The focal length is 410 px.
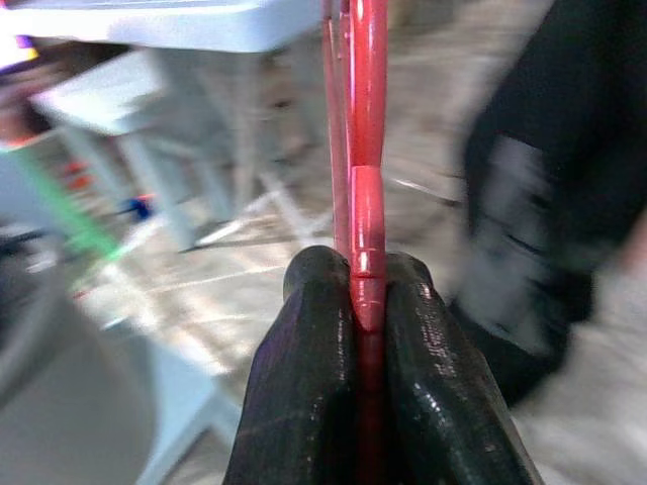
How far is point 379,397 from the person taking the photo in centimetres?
6.6

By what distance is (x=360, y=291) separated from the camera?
0.07 m

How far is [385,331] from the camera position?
0.07 meters

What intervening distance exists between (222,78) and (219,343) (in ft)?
2.06

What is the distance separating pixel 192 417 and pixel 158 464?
0.07m

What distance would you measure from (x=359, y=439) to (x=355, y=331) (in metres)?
0.02

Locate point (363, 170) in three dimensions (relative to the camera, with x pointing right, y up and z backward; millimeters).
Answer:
(7, 14, -77)

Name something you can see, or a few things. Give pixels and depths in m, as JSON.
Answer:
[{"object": "red bar", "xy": [366, 203], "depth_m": 0.075}]

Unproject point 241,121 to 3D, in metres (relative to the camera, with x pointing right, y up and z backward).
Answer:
(-0.186, 0.268, -0.893)

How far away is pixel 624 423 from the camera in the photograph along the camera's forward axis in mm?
793

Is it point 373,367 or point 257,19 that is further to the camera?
point 257,19

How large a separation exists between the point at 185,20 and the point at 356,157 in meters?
0.47

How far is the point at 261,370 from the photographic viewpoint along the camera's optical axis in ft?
0.20

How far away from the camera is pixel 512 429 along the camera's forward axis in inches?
2.21

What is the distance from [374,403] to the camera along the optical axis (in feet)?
0.21

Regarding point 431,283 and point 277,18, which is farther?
point 277,18

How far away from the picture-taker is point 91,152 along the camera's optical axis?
1315mm
